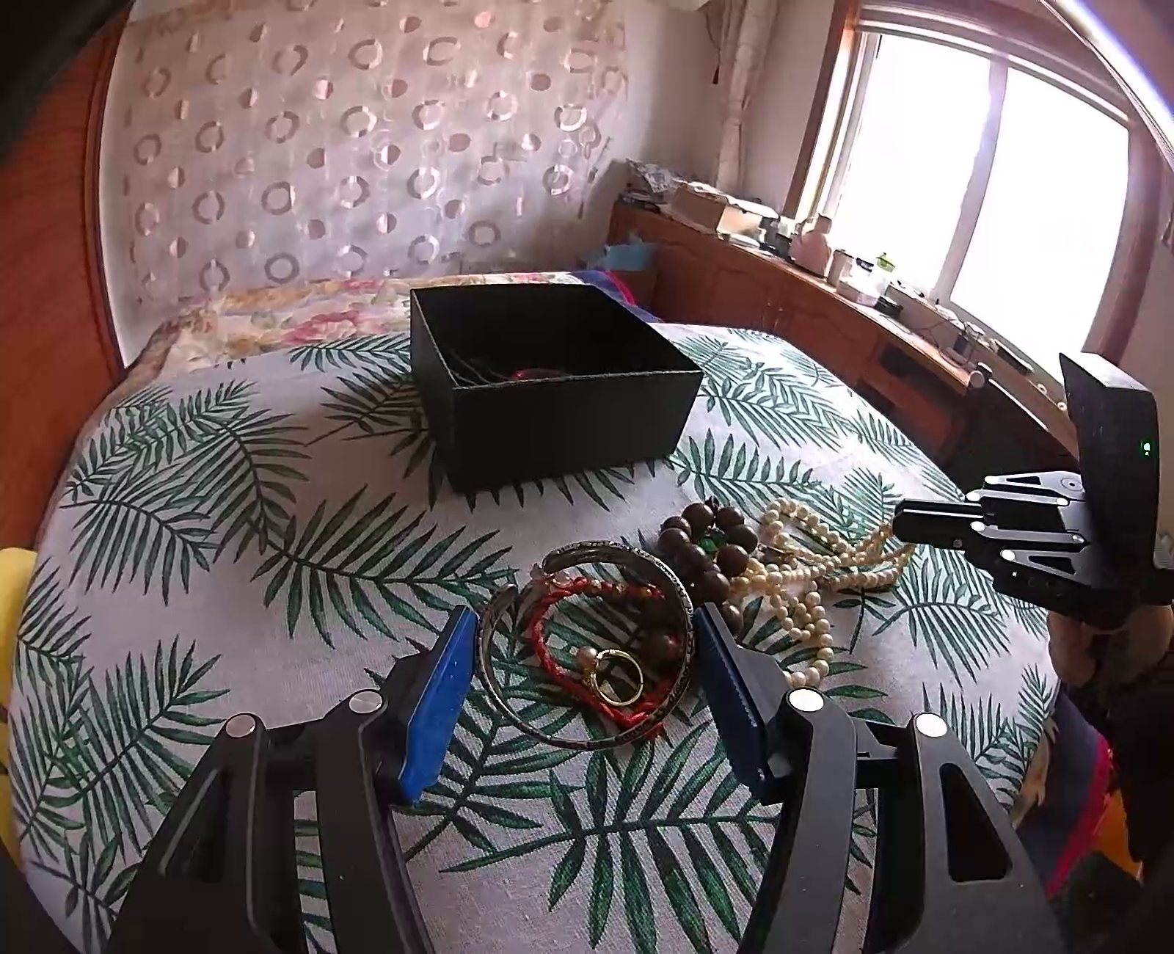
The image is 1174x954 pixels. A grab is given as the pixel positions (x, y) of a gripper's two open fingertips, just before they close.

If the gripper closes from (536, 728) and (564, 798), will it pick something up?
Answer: No

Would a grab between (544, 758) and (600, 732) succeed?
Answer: No

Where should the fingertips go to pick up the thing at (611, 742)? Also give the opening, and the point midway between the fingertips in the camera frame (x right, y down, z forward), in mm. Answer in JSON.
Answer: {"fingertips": [[568, 774], [577, 716]], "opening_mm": 21, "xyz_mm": [-4, 78, 129]}

